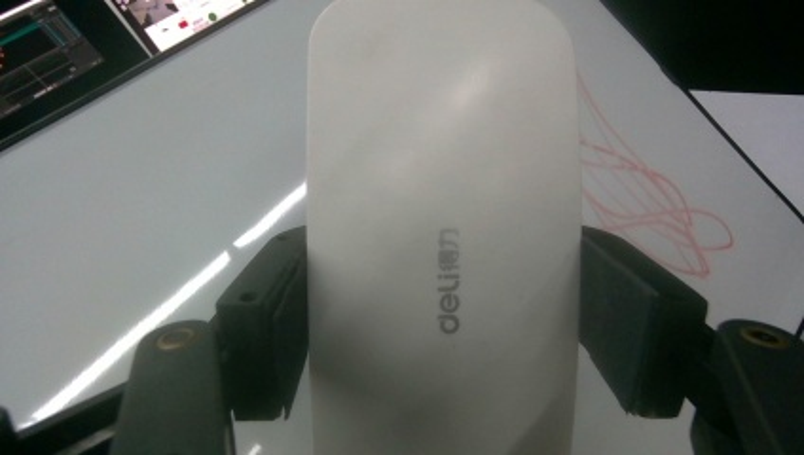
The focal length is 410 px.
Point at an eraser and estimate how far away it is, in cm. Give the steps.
Pixel: (440, 143)
Edge pixels: (308, 227), (579, 227)
Apparent size = 579 - 308 = 271 px
Physical size ≈ 6.0 cm
Depth = focal length × physical size / apparent size = 410 × 6.0 / 271 = 9.1 cm
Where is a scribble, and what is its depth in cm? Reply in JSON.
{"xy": [655, 203], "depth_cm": 20.8}
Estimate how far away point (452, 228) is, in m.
0.09
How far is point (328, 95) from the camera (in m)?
0.09
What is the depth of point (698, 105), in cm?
23.2
